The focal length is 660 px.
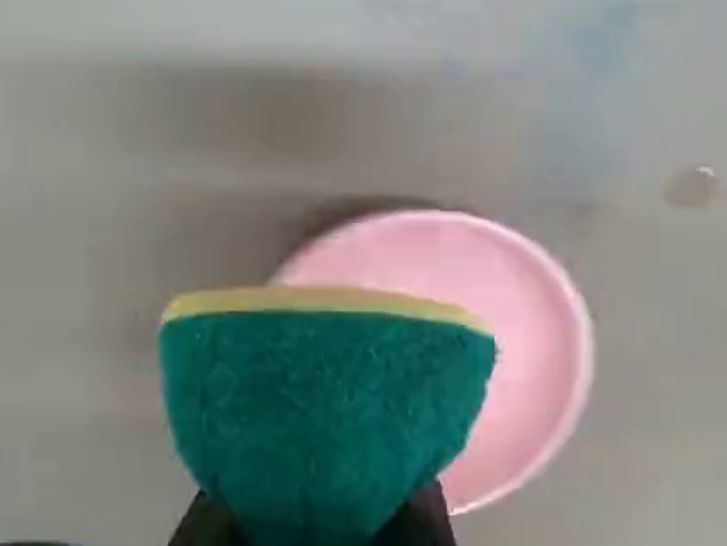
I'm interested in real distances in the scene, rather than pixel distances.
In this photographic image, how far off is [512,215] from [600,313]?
0.223ft

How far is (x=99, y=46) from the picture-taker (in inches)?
9.75

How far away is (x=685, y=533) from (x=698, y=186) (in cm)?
20.2

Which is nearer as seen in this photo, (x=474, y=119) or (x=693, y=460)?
(x=474, y=119)

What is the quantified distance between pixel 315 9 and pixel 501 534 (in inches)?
10.89

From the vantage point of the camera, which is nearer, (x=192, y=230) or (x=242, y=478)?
(x=242, y=478)

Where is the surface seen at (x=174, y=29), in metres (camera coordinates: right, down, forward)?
(-0.071, -0.090, 0.248)

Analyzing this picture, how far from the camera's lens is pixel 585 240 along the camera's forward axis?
294 millimetres

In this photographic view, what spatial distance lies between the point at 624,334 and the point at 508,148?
0.109 meters

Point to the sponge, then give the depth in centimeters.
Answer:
(323, 400), 12.0 centimeters

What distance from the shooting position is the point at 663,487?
349 millimetres

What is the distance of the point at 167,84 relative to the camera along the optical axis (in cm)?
25.4

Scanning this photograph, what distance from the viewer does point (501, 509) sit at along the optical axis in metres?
0.343

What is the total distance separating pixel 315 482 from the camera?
0.395 feet

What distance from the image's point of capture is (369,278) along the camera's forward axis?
10.49 inches

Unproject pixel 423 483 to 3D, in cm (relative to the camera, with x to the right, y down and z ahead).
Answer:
(1.2, 4.1, 12.6)

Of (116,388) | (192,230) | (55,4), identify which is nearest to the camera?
(55,4)

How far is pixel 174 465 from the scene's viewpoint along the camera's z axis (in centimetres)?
31.4
